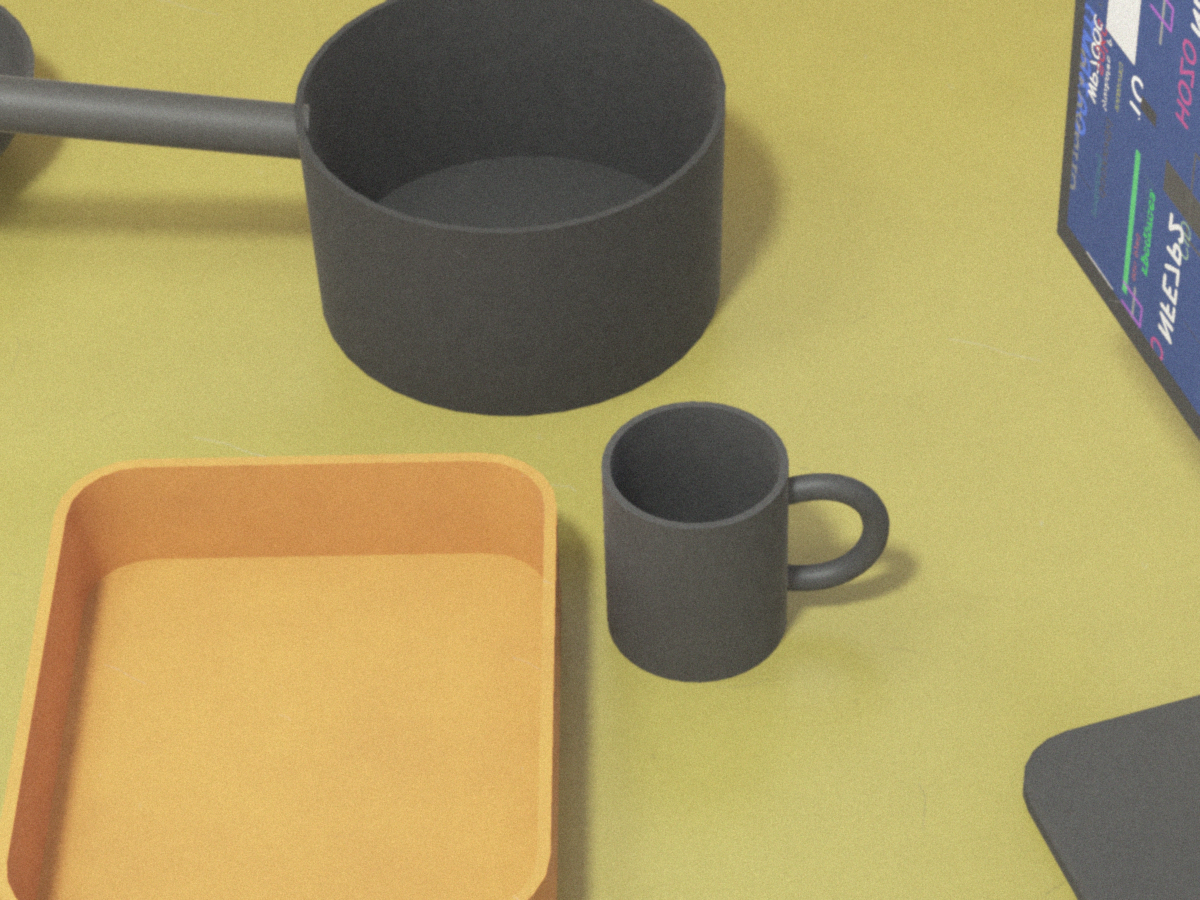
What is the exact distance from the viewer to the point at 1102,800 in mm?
1169

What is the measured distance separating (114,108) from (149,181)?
137 millimetres

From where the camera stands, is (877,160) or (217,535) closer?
(217,535)

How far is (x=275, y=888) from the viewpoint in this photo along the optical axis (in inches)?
45.64

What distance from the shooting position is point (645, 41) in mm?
1390

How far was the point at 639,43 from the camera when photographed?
1393 millimetres

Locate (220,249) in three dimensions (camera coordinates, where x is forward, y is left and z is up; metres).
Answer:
(1.419, 0.159, 0.084)

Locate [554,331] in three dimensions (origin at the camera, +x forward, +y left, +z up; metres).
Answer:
(1.308, 0.018, 0.046)

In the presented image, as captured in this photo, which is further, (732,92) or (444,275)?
(732,92)

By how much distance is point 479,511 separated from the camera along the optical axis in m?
1.262

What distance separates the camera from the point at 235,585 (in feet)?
4.160

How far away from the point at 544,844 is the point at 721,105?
0.347m

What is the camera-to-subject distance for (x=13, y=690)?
1.236 m

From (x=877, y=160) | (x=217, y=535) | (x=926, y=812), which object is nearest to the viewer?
(x=926, y=812)

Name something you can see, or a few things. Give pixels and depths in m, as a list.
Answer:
- pot (479,158): 1.451 m

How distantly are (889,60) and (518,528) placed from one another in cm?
35.2

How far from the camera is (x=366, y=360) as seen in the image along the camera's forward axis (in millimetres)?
1351

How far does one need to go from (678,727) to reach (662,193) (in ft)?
0.691
